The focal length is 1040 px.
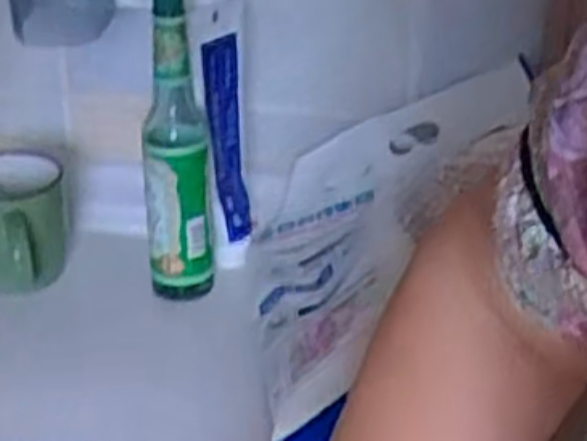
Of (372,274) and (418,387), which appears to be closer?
(418,387)

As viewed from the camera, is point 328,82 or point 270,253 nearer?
point 270,253

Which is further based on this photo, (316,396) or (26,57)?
(26,57)

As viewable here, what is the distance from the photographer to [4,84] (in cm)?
85.3

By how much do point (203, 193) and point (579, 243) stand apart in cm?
48.8

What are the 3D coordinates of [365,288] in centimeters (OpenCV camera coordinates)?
(4.6, 4.3, 67.1)

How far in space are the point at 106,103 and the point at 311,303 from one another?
29.3 cm

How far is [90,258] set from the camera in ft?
2.790

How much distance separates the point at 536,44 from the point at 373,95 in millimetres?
161

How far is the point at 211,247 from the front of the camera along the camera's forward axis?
31.51 inches

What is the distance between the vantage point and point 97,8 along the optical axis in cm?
74.4

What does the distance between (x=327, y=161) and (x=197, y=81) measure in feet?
0.541

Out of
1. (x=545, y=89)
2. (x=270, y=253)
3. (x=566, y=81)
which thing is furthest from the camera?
(x=270, y=253)

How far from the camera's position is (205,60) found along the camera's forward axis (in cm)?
76.2

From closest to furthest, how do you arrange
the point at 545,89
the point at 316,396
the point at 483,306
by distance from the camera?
the point at 545,89 < the point at 483,306 < the point at 316,396

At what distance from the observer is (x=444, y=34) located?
0.912 m

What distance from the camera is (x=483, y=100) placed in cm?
84.2

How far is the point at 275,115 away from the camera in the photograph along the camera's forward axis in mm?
854

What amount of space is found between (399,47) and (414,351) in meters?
0.537

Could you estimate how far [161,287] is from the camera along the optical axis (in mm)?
781

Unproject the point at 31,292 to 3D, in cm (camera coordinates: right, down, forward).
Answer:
(-20.2, 5.5, 79.8)

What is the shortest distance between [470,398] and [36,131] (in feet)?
2.003

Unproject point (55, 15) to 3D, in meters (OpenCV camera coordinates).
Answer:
(-0.169, -0.146, 0.730)
